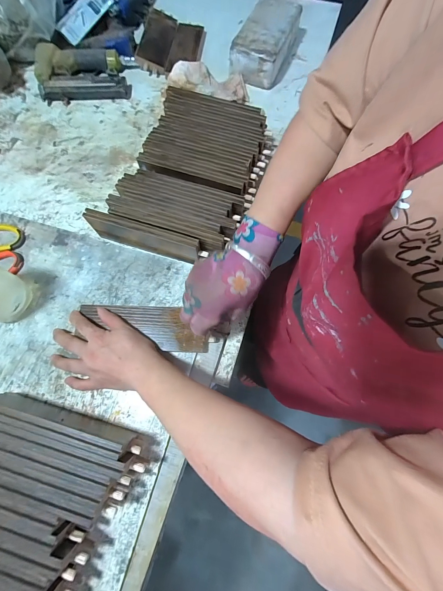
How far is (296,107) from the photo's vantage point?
550 mm

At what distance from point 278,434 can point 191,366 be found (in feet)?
0.620

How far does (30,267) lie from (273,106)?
577mm

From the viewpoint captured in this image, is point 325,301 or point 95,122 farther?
point 95,122

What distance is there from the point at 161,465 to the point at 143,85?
2.508 ft

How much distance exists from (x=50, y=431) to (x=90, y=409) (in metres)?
0.066

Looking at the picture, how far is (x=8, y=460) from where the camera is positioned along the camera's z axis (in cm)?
26.4

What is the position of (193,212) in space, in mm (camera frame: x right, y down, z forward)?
(-43, -127, 382)

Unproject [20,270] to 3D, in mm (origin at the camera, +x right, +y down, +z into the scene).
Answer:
(-325, -40, 404)

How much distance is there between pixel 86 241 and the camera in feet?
1.401

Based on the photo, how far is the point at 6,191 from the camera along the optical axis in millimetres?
477

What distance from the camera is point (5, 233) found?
0.424 meters

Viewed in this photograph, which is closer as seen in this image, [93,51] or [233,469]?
[233,469]

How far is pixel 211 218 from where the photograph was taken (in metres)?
0.381

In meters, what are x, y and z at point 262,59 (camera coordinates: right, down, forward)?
(0.087, -0.501, 0.530)

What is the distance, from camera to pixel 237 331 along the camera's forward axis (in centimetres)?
38.8

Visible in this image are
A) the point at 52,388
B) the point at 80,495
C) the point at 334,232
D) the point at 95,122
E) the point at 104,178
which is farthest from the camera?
the point at 95,122

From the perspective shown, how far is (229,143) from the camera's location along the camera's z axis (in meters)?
0.434

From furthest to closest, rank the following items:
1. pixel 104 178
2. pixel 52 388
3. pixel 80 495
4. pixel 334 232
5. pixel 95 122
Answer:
pixel 95 122 > pixel 104 178 > pixel 52 388 > pixel 80 495 > pixel 334 232

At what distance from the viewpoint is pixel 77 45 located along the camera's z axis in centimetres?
57.7

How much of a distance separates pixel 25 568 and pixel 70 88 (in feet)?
2.565

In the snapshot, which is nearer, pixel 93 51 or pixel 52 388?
pixel 52 388

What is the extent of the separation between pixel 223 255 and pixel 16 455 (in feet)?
1.020
